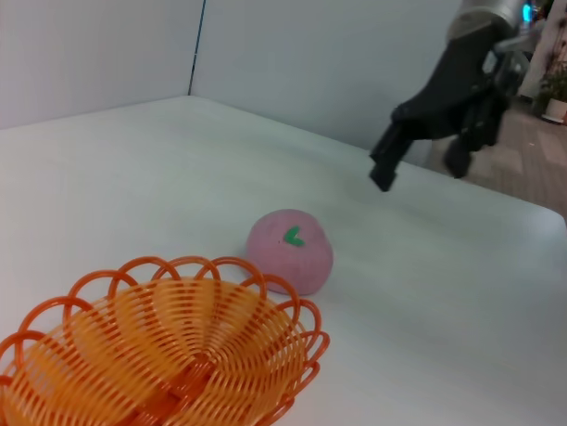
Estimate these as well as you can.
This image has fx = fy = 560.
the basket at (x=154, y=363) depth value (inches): 11.1
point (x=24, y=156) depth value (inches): 20.5
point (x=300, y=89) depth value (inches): 33.4
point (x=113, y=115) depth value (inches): 27.6
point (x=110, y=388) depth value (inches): 10.4
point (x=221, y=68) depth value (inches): 34.2
